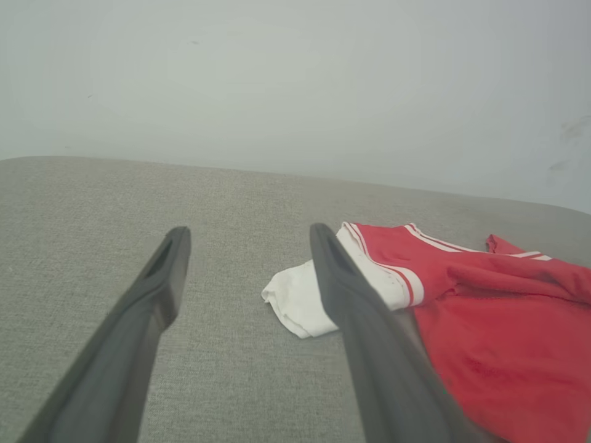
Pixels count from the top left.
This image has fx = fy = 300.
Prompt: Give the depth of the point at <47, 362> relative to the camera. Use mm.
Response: 185 mm

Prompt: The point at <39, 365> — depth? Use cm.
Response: 18 cm

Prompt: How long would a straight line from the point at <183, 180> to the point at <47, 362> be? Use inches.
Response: 11 in

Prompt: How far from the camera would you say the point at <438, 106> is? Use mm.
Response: 642 mm

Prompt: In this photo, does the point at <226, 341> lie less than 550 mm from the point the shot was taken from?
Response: yes

